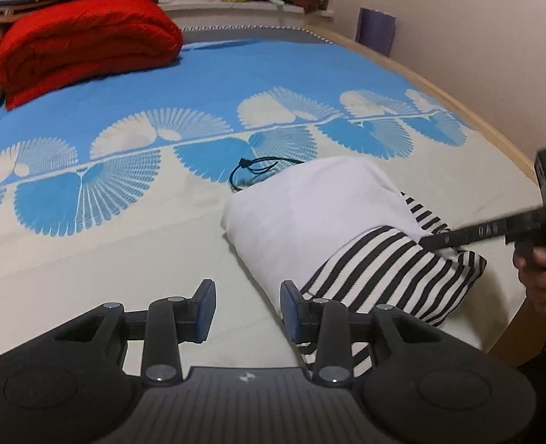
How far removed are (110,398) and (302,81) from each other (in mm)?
859

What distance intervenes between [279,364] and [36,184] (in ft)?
1.52

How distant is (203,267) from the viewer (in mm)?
330

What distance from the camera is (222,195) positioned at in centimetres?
42.0

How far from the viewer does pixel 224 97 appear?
64.2cm

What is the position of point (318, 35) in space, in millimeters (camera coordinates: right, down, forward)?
(251, -956, 1290)

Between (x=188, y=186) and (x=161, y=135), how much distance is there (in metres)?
0.16

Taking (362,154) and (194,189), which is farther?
(362,154)

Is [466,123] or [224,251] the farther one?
[466,123]

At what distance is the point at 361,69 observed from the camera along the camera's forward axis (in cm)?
95.5

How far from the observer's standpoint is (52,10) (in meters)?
0.47

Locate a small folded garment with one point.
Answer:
(308, 208)

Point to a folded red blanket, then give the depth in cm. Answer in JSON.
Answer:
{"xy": [87, 42], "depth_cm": 55.5}

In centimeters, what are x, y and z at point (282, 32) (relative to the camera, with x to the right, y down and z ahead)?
(6.3, -91.2, 121.5)

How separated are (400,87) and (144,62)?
0.85 meters

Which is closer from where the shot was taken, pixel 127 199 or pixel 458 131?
pixel 127 199

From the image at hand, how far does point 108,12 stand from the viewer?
0.53m

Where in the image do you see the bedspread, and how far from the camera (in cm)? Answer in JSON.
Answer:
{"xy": [99, 267], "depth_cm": 30.3}

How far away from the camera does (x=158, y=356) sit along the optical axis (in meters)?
0.07

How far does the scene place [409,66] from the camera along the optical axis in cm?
127.0
